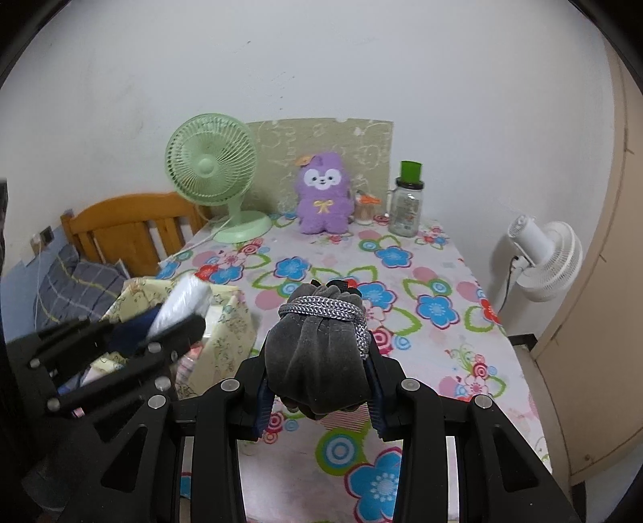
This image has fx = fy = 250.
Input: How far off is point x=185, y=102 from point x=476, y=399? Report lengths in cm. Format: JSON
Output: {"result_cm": 86.6}
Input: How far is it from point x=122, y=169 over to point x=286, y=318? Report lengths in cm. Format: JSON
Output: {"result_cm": 100.1}
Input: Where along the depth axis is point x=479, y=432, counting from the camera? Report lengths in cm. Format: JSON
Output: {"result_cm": 4.9}
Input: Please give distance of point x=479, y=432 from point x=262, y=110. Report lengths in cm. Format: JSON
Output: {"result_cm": 74.8}
